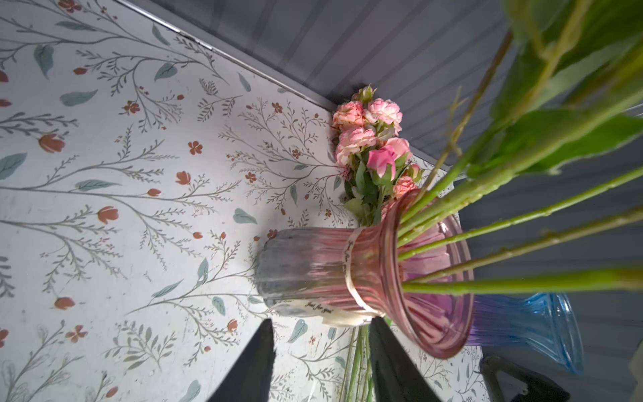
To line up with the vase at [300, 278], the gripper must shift left.
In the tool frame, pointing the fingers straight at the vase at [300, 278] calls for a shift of 1.8 cm left and 6.7 cm down.
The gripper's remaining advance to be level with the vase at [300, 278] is 9.8 cm.
